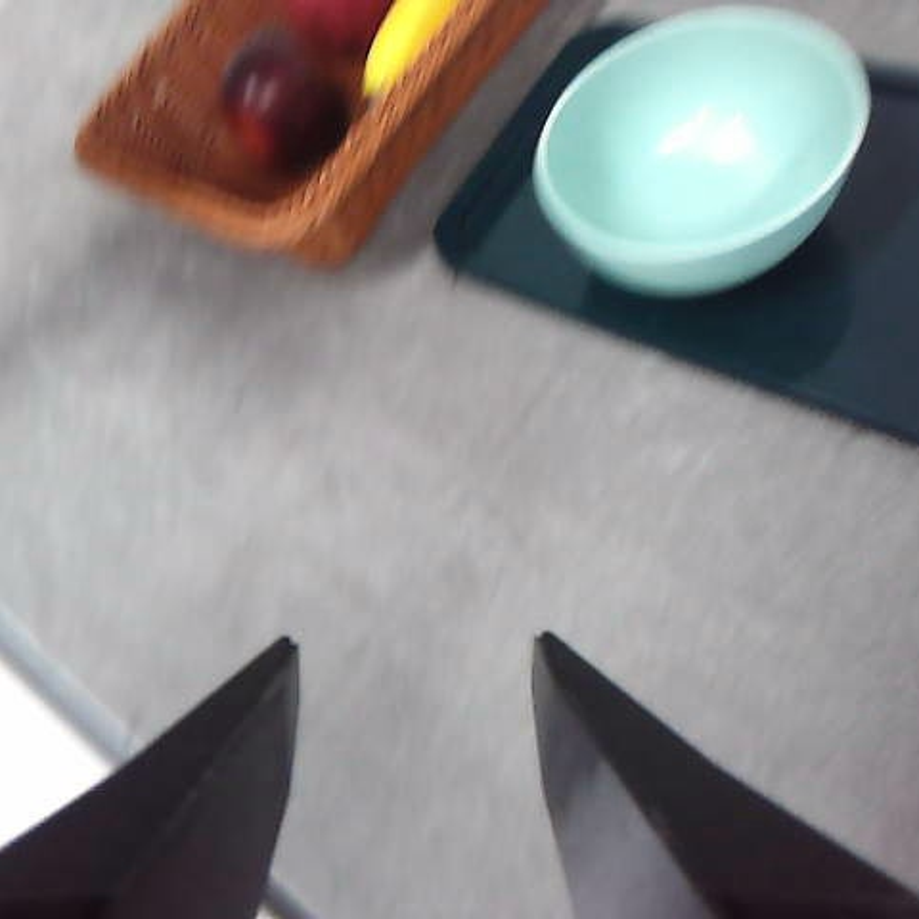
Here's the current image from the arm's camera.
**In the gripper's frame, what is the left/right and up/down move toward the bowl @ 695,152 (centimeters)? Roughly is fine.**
right 13 cm and up 6 cm

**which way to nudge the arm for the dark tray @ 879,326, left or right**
right

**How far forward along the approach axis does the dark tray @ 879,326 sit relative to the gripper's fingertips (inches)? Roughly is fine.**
about 9 in

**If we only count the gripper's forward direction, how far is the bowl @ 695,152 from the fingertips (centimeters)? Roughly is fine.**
about 31 cm

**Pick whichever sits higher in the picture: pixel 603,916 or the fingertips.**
the fingertips

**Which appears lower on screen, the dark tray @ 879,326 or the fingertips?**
the fingertips

